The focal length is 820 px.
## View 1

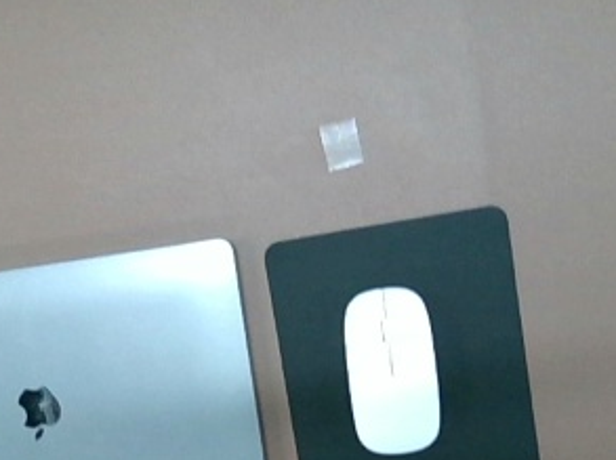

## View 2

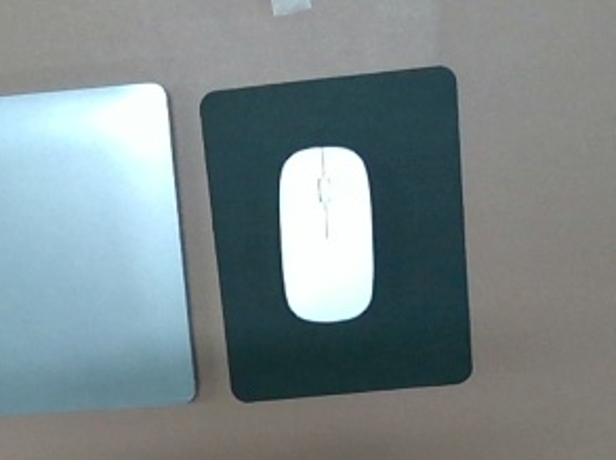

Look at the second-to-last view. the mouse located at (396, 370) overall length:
5 inches.
